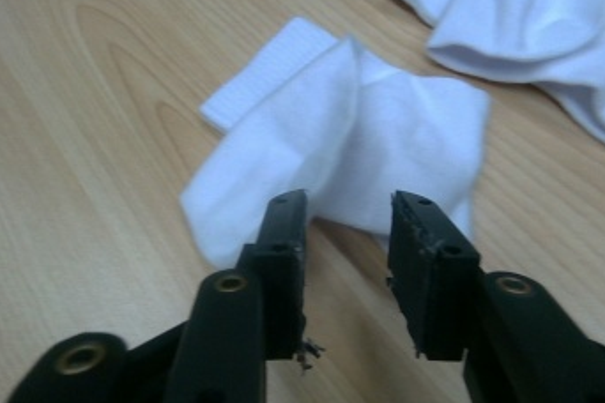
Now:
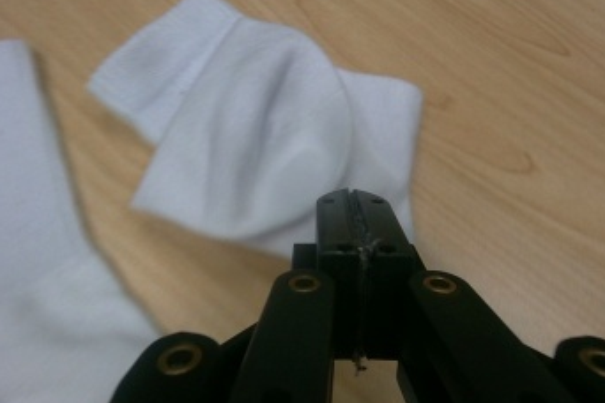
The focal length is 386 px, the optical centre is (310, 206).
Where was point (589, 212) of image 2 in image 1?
out of view
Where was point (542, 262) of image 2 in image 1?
out of view
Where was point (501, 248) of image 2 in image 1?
out of view
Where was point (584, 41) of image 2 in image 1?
out of view
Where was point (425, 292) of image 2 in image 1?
on the gripper
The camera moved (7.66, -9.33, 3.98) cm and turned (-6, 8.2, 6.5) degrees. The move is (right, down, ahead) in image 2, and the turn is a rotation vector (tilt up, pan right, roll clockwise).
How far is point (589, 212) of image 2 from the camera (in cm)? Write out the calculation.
In image 1: out of view, so can't triangulate
Estimated depth ≈ 15.0 cm
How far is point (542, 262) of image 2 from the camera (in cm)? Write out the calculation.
In image 1: out of view, so can't triangulate
Estimated depth ≈ 14.2 cm
